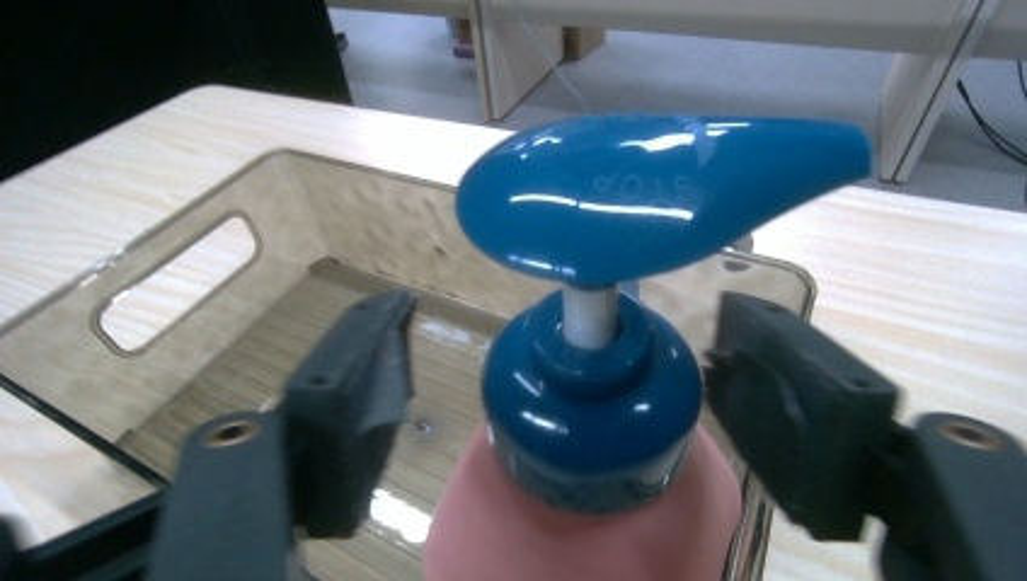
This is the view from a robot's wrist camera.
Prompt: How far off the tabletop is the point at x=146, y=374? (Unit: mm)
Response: 22 mm

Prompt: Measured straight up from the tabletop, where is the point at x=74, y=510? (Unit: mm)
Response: 0 mm

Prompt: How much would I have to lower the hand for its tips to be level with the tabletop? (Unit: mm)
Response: 125 mm

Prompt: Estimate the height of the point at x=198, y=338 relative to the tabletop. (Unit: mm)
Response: 18 mm

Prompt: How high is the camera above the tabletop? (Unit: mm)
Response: 209 mm

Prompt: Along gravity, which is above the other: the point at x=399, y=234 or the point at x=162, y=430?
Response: the point at x=399, y=234

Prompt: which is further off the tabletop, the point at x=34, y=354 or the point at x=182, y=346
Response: the point at x=34, y=354

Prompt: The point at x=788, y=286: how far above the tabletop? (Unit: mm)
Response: 71 mm

